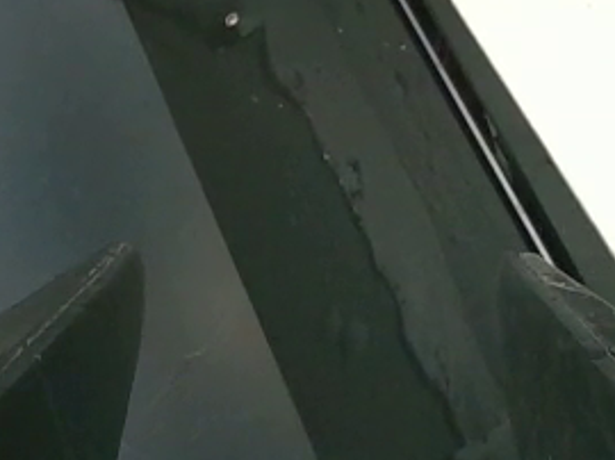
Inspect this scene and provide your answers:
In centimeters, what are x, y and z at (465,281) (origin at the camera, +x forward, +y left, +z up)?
(38.0, -6.7, -2.1)

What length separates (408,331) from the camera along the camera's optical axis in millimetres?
393

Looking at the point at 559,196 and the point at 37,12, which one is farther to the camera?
the point at 37,12

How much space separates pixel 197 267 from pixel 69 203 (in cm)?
9.9

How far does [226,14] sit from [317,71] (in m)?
0.064

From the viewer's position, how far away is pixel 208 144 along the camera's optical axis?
1.495 ft

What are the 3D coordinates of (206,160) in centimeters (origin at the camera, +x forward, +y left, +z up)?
(45.6, 5.1, 3.6)

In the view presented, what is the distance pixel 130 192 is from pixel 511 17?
0.222m

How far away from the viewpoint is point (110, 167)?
0.492 metres

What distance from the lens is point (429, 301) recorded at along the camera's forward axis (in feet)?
1.275

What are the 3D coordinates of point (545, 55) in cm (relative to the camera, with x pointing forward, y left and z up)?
(36.6, -9.9, 7.3)

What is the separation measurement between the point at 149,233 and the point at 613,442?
1.311 feet

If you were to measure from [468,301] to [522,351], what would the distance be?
0.824 feet

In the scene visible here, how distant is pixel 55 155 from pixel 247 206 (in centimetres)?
14.0

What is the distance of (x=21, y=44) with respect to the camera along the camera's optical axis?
0.536 m

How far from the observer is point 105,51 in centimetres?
49.9

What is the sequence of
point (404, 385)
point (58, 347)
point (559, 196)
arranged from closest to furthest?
point (58, 347) → point (559, 196) → point (404, 385)

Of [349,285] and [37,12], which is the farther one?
[37,12]

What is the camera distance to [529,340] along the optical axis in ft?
0.418

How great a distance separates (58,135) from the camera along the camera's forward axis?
1.690 feet

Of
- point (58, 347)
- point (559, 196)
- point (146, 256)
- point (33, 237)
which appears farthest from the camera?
point (33, 237)

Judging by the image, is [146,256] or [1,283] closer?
[146,256]

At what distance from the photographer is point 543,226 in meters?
0.365
